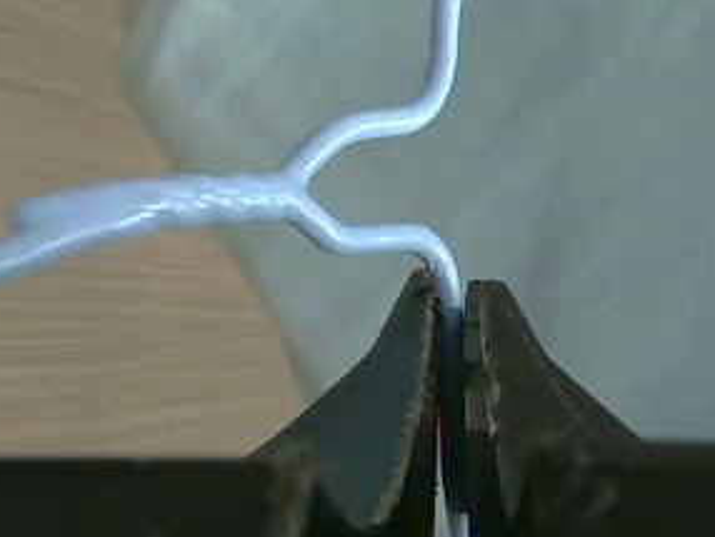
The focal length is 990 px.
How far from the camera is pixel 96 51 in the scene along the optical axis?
2.131 feet

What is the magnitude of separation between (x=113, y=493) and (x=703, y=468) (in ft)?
0.07

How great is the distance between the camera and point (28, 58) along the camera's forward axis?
23.73 inches

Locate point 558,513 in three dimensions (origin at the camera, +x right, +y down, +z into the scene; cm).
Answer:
(0.8, 1.0, 3.9)

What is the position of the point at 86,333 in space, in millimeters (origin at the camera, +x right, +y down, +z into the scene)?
(-166, 39, 638)

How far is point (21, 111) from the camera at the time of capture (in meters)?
0.60

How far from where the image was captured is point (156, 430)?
691 mm

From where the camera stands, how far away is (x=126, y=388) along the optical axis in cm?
66.8

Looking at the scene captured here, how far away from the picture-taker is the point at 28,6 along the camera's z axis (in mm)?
603

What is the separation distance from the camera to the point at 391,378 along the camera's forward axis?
0.11 metres

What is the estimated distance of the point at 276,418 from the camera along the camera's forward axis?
0.82m

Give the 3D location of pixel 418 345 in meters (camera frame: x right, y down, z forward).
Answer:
(0.007, 0.009, 0.117)

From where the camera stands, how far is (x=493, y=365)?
0.11 m
